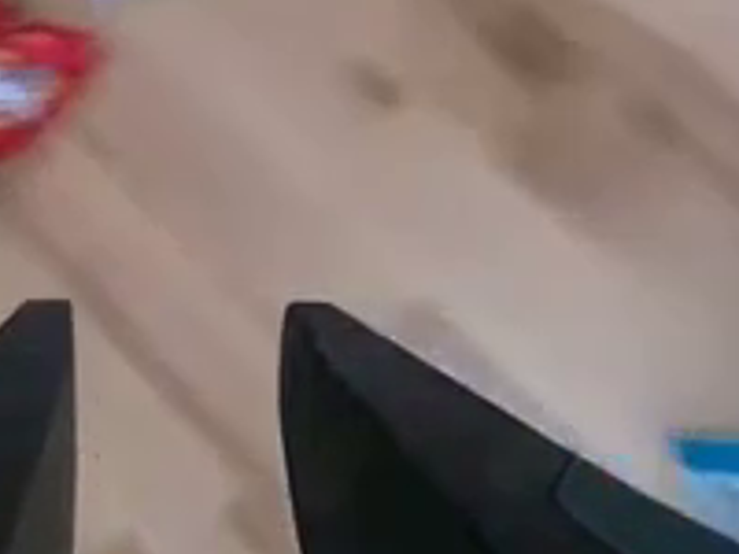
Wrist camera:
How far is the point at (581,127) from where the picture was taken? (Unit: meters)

Estimated at 0.376 meters.

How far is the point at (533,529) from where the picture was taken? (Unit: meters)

Estimated at 0.071 meters.

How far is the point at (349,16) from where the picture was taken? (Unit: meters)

Estimated at 0.396 meters.

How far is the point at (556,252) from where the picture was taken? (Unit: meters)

Estimated at 0.378 meters.

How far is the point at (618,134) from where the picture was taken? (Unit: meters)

Estimated at 0.373 meters.

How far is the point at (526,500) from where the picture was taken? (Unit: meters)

Estimated at 0.074 meters.

